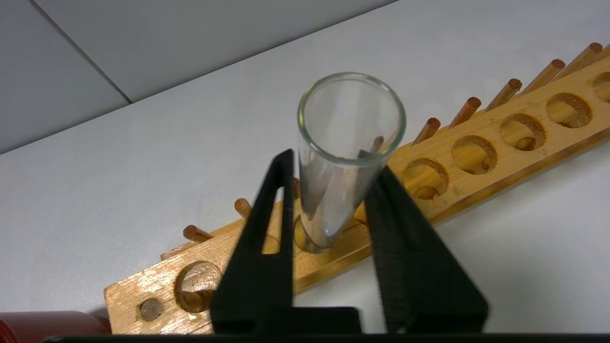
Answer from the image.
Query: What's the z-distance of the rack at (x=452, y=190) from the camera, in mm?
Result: The rack at (x=452, y=190) appears at a camera distance of 152 millimetres.
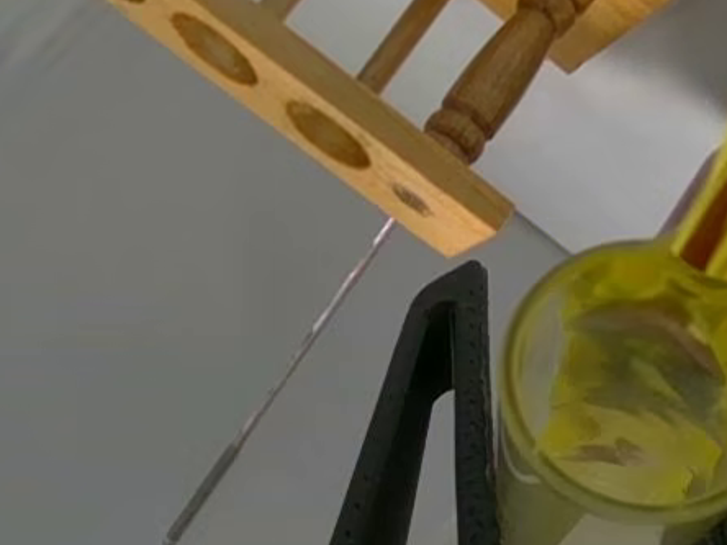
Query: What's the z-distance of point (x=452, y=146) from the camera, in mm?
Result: Point (x=452, y=146) appears at a camera distance of 241 millimetres.
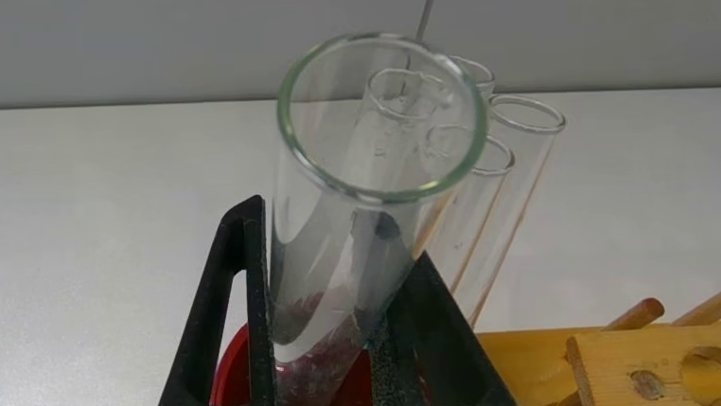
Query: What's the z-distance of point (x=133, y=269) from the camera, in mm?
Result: Point (x=133, y=269) appears at a camera distance of 295 millimetres.
